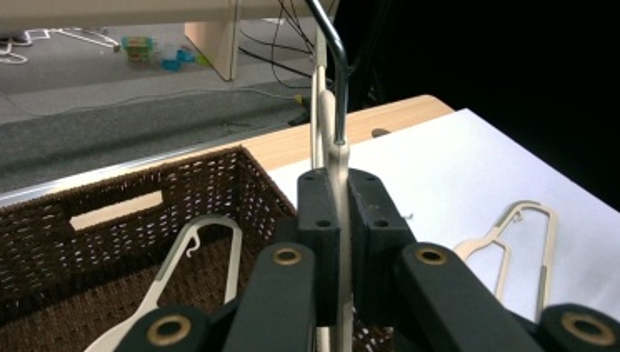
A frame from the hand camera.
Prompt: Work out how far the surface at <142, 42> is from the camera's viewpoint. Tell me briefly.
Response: The surface at <142, 42> sits about 1.80 m away.

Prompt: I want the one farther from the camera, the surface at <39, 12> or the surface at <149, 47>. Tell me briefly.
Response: The surface at <149, 47> is deeper.

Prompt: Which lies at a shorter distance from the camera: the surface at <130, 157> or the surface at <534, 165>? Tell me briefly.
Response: Going with the surface at <534, 165>.

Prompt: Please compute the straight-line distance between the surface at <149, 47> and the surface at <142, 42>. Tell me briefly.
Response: It's about 0.04 m.

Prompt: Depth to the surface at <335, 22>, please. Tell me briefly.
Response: Around 1.57 m.

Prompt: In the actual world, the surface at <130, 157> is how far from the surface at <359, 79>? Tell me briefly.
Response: It's about 1.04 m.

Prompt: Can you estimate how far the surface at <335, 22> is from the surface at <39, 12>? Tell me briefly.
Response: Around 1.12 m.

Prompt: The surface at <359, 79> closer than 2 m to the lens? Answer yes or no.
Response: yes

